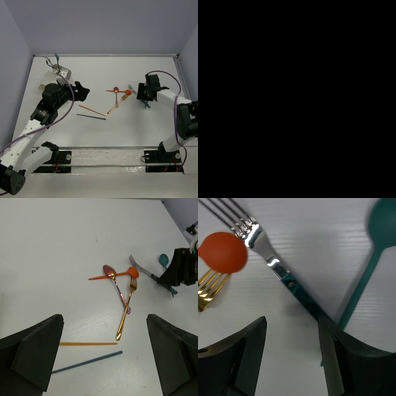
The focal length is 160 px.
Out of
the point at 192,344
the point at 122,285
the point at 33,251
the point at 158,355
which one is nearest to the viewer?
the point at 192,344

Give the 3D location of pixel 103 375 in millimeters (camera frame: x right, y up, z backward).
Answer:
(9, -179, -363)

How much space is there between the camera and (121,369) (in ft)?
1.254

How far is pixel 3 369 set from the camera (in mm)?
71

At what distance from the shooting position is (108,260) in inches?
19.83

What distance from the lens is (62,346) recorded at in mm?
360

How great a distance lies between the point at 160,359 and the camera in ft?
0.359

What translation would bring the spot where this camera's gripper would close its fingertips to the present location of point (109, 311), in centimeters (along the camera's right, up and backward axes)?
(2.3, -2.1, -28.5)

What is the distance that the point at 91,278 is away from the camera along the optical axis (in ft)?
1.494

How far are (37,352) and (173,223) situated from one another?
2.683ft

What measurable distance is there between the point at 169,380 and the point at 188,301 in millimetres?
536

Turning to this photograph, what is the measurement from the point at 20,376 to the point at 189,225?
89.3 cm

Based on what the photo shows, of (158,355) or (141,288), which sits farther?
(141,288)

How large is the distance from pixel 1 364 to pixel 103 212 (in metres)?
0.617

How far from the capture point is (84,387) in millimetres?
342

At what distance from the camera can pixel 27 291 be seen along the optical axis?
385mm

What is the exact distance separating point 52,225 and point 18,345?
47.9cm

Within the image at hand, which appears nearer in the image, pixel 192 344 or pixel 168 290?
pixel 192 344

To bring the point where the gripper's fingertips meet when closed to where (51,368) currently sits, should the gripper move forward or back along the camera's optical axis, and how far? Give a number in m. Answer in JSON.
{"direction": "back", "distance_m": 0.024}

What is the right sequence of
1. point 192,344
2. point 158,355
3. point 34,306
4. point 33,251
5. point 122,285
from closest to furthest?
point 192,344 → point 158,355 → point 34,306 → point 33,251 → point 122,285

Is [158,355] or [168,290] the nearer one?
[158,355]

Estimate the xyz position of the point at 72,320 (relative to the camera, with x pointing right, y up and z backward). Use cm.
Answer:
(-6.2, -5.6, -39.2)

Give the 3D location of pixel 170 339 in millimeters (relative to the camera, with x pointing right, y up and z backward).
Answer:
(41, -24, -89)

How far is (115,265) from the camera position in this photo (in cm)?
50.4

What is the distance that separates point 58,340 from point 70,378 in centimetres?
24.2

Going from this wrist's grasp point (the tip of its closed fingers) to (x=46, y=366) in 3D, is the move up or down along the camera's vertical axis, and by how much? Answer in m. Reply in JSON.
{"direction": "down", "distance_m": 0.031}

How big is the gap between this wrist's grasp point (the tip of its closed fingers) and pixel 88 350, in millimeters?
251
